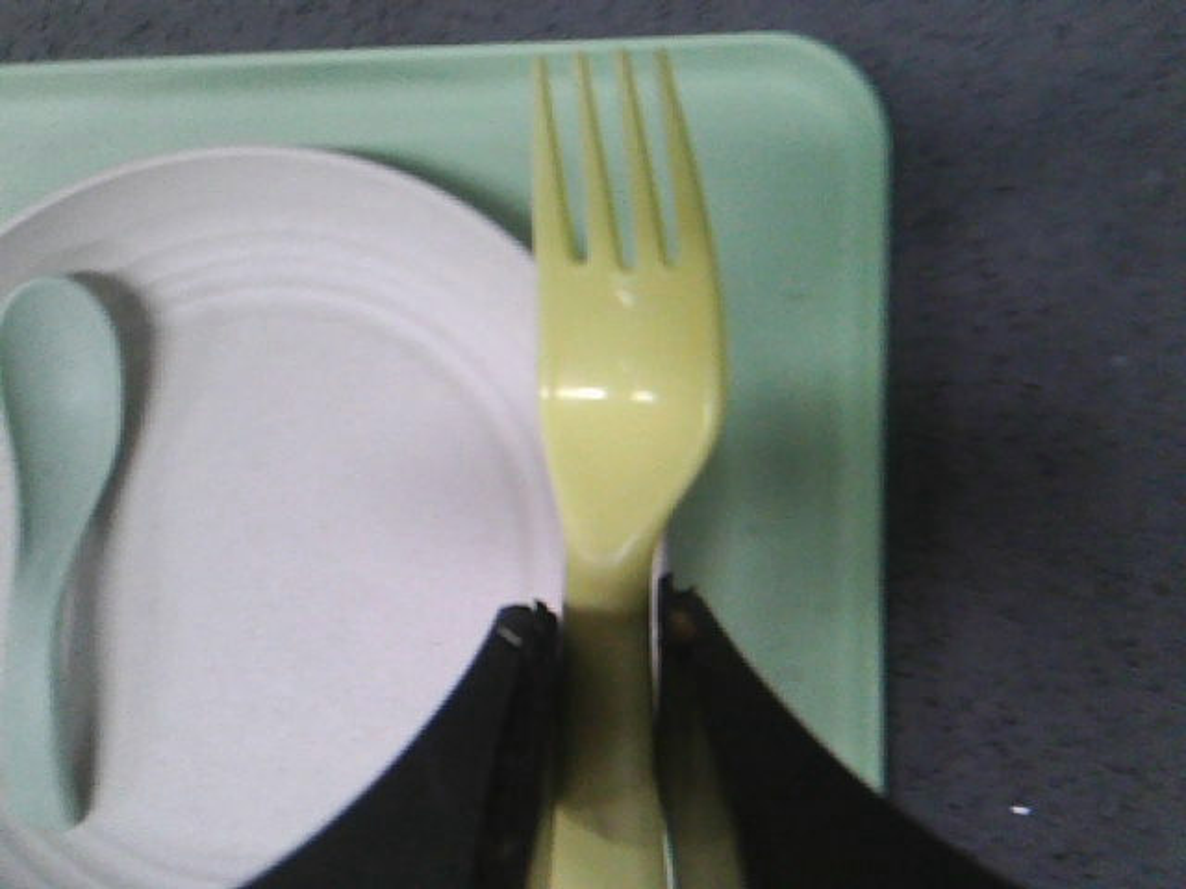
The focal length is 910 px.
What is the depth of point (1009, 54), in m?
0.256
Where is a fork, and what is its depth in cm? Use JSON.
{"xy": [632, 341], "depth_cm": 10.8}
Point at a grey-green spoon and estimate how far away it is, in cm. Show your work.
Position in the image: (60, 343)
Endpoints: (62, 278), (62, 828)
Span in pixels = 828 − 278 = 550 px
Physical span ≈ 15.6 cm
Depth = focal length × physical span / span in pixels = 910 × 15.6 / 550 = 25.8 cm
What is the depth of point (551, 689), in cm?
9.9
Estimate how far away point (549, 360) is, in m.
0.110
